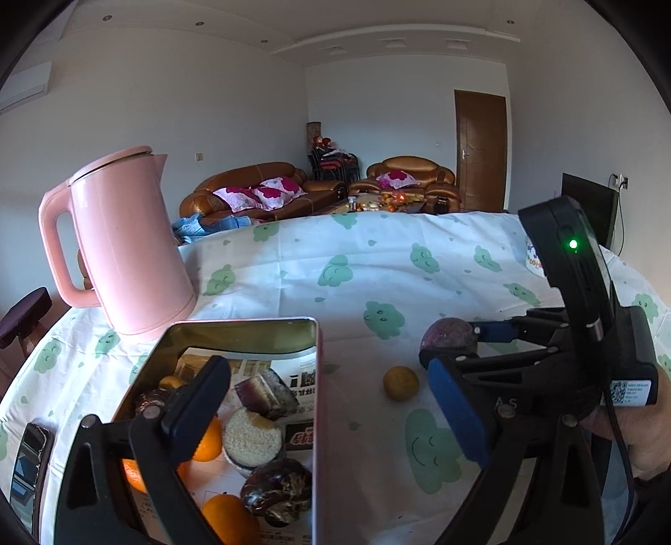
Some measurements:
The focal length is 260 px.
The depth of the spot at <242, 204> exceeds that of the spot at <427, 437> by 2.0 m.
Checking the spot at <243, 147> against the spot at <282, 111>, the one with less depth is the spot at <243, 147>.
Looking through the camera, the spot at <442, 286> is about 0.3 m away.
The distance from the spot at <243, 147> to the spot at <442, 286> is 3.4 m.
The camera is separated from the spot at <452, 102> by 2.9 m.
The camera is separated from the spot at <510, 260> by 0.4 m.
